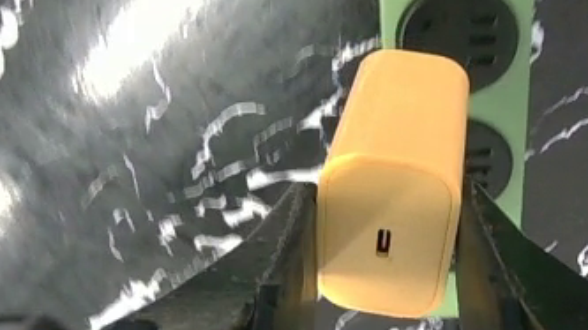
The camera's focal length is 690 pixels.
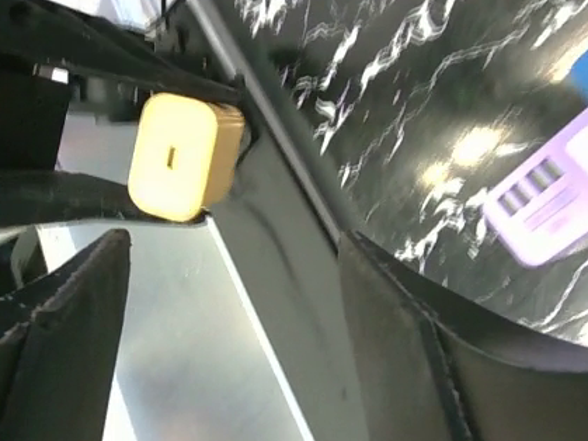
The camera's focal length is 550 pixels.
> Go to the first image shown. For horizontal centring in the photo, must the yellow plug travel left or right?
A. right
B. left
B. left
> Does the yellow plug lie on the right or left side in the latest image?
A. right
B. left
B. left
